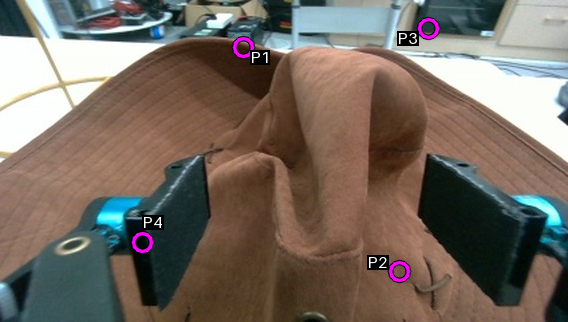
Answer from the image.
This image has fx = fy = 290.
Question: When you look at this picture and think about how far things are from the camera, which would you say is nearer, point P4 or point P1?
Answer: point P4

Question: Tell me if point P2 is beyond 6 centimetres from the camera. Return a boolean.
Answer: true

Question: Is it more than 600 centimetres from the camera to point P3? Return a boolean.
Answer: false

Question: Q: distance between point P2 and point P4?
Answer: 10.8 centimetres

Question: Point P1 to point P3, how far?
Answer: 264.9 centimetres

